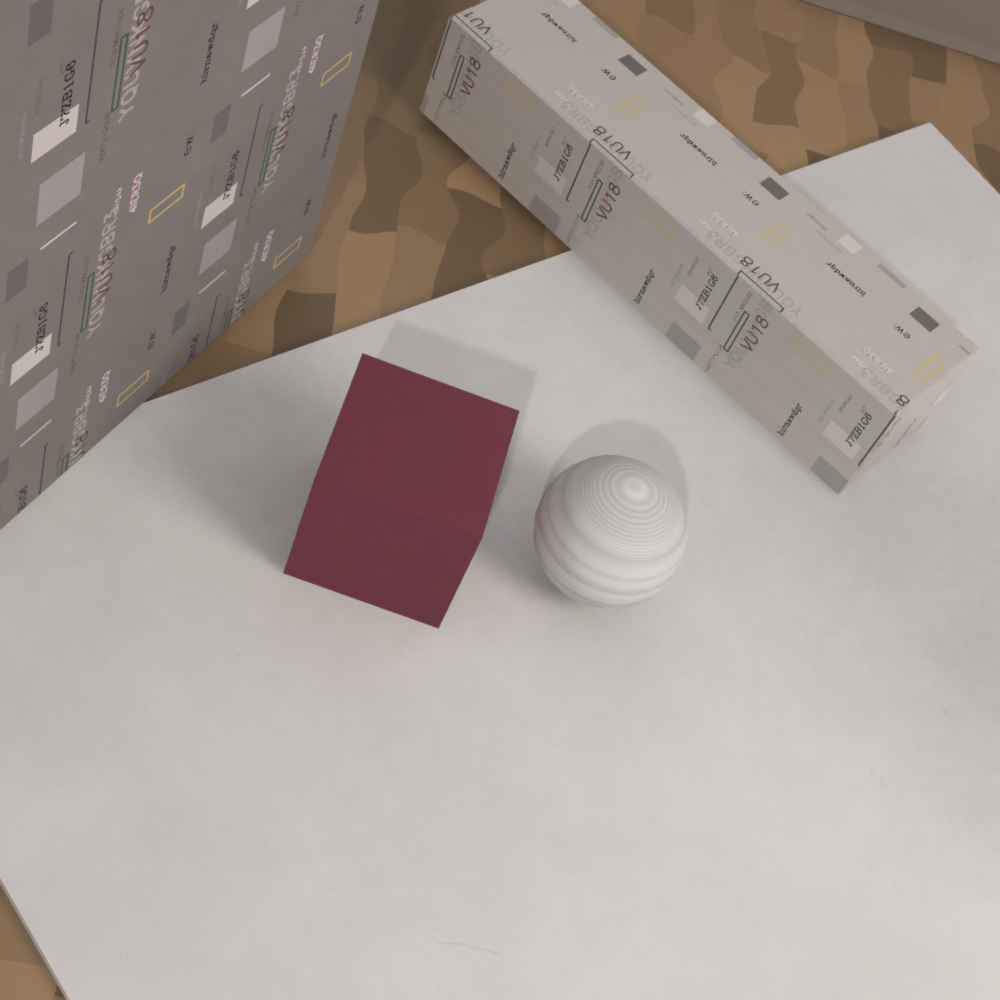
- From where the camera is, is the box at (695,232) the more distant one compared to the cube at (402,491)?
- Yes
- From this vantage point, how far off is the spot at pixel (595,425) (mm)?
- 541mm
- Tell me which of the spot at pixel (482,24) and the spot at pixel (61,609) is more distant from the lens.
- The spot at pixel (482,24)
- which one is more distant the spot at pixel (327,540) or the spot at pixel (844,181)
- The spot at pixel (844,181)
- Depth to the spot at pixel (438,930), please. [mm]
- 431mm
